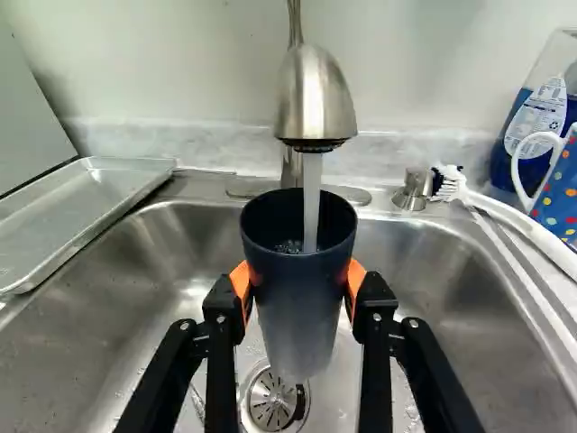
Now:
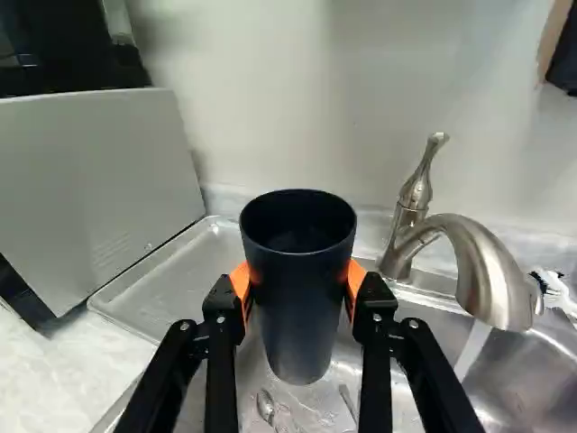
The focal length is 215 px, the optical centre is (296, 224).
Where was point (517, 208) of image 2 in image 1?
[417, 102]
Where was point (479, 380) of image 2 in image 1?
[393, 284]
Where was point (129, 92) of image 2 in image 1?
out of view
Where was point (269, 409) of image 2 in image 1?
hidden
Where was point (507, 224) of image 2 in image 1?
[409, 123]
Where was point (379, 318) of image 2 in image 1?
on the gripper
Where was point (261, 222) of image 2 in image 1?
moved
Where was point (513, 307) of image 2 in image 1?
[328, 113]
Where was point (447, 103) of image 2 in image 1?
out of view
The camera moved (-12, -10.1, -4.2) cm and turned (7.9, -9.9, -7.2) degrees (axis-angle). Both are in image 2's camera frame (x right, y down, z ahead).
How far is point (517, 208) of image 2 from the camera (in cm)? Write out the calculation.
Same point in image 1: (417, 102)
Lens distortion: too large to triangulate
Estimated depth ≈ 39.1 cm
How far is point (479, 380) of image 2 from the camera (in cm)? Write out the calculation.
Same point in image 1: (393, 284)
Lens distortion: too large to triangulate
Estimated depth ≈ 38.9 cm
